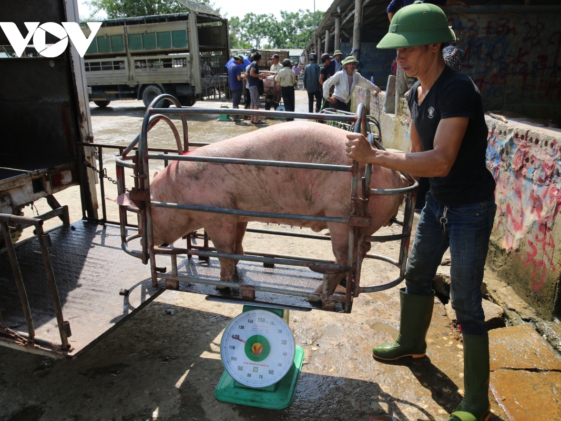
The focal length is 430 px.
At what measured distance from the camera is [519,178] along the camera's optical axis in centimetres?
347

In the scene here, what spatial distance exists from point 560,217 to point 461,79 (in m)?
1.48

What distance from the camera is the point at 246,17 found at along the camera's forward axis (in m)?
73.3

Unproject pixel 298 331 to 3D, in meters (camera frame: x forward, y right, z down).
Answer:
(3.21, 0.14, 0.91)

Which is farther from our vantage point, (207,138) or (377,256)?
(207,138)

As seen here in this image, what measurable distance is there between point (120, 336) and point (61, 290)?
0.53 metres

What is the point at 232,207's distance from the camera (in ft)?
8.66

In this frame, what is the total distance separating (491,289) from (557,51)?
204 inches

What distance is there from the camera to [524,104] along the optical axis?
691 centimetres

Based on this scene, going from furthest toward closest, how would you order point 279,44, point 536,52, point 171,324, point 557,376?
point 279,44, point 536,52, point 171,324, point 557,376

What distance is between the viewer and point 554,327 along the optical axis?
2.91m

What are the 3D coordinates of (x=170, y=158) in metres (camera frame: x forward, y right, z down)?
(2.24, -0.57, -0.27)

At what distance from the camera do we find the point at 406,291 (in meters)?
2.75

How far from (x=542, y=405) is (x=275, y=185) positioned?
6.58ft

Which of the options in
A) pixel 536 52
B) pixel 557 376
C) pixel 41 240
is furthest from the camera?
pixel 536 52

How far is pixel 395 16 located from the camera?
216 centimetres

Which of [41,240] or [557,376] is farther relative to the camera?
[557,376]

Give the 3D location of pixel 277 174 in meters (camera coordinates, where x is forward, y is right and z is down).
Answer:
(2.60, -0.02, -0.22)

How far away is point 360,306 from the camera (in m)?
3.54

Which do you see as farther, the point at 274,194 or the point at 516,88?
the point at 516,88

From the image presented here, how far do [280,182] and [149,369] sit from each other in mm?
1471

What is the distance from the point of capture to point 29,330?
2.27 metres

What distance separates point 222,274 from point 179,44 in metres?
13.7
